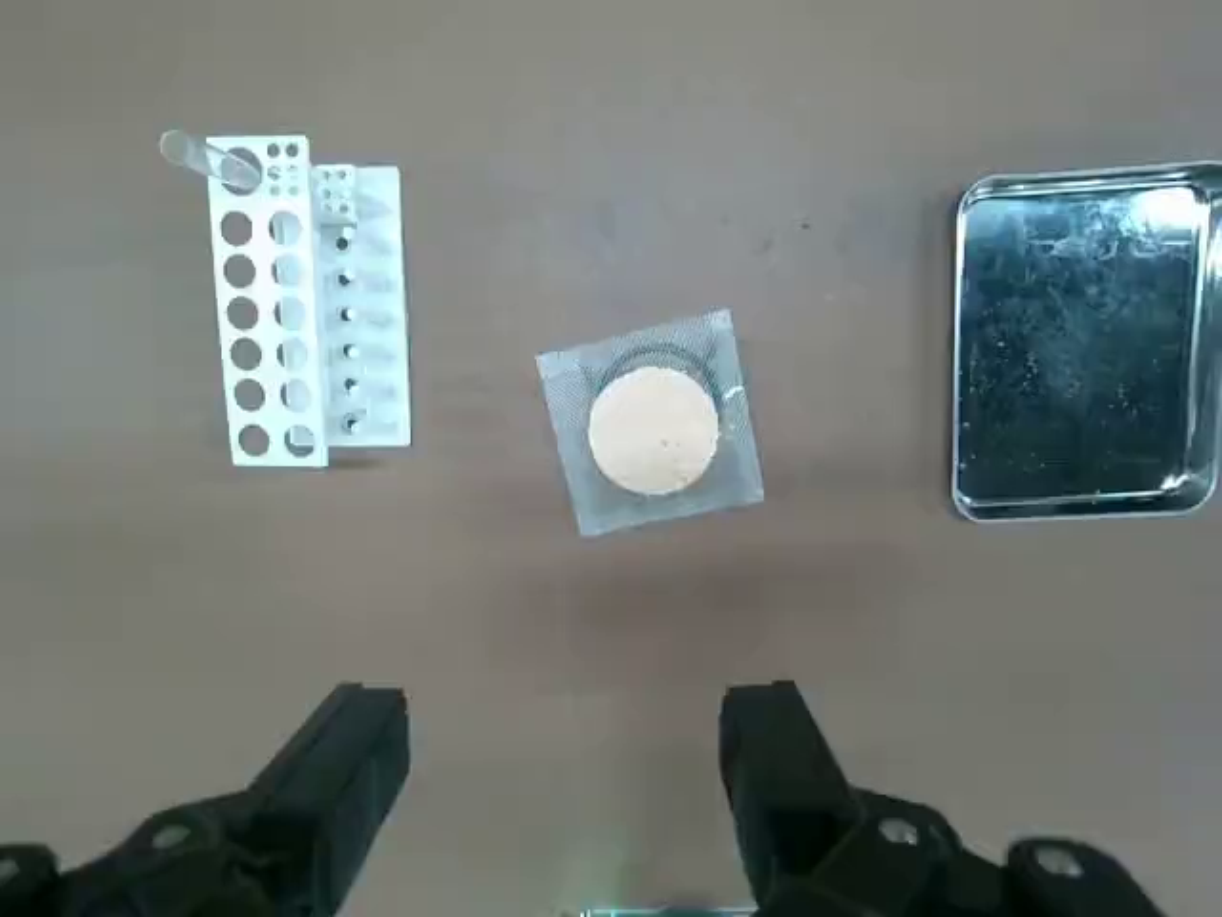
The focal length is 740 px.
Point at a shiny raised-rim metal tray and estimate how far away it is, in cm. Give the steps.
Pixel: (1089, 272)
Opposite edges: (1083, 515), (1090, 173)
Apparent size = sqrt((1090 - 1083)^2 + (515 - 173)^2) = 342 px
Physical size: about 26.4 cm
Distance from the camera = focal length * physical size / apparent size = 740 * 26.4 / 342 = 57.1 cm
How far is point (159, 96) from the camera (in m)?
0.571
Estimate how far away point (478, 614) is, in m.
0.638
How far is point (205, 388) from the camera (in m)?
0.612
